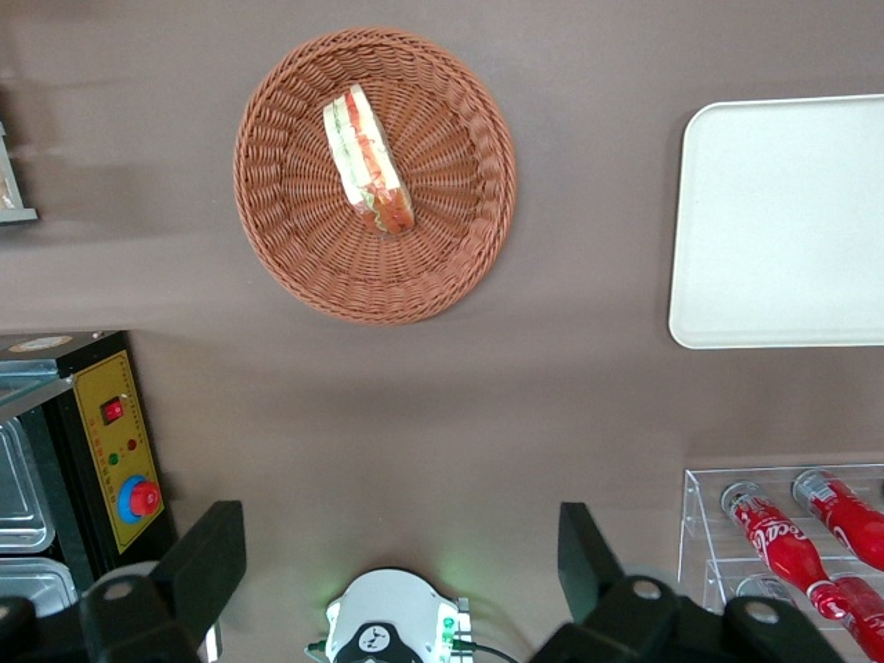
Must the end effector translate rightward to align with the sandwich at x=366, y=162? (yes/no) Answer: no
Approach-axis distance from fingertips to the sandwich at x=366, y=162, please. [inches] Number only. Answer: 14.5
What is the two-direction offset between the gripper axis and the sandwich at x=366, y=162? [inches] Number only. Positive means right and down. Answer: (-2.3, -6.2)
